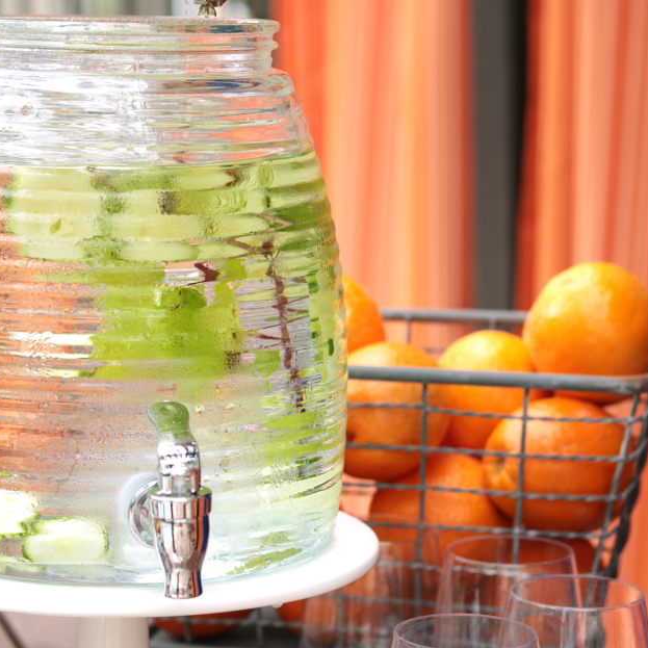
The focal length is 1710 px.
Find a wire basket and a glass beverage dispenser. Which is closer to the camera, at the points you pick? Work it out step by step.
Wire basket: pixel (608, 530), depth ≈ 100.4 cm
Glass beverage dispenser: pixel (120, 304), depth ≈ 74.3 cm
Compare the depths: 74.3 < 100.4
Answer: glass beverage dispenser
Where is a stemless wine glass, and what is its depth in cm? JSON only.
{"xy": [495, 570], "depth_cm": 89.0}
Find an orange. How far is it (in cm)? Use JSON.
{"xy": [558, 468], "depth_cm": 96.5}
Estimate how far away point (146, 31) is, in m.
0.75
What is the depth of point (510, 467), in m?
0.97
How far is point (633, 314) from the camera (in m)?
0.98
